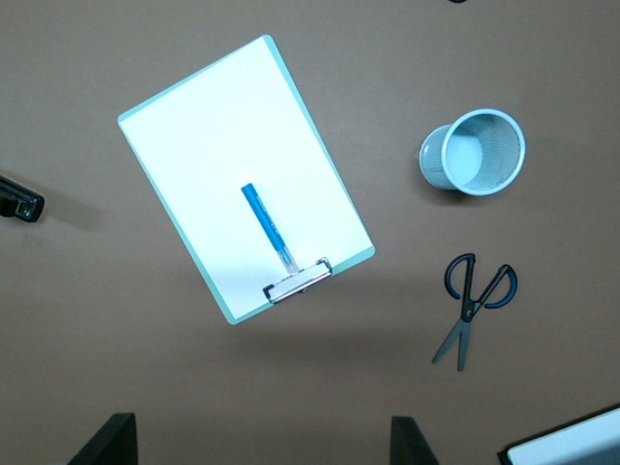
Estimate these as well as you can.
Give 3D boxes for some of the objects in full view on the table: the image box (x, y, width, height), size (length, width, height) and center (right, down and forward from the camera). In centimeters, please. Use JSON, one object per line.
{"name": "mesh pen cup", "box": [419, 108, 106, 88], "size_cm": [9.5, 8.8, 9.6], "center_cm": [18.2, -9.1, 52.2]}

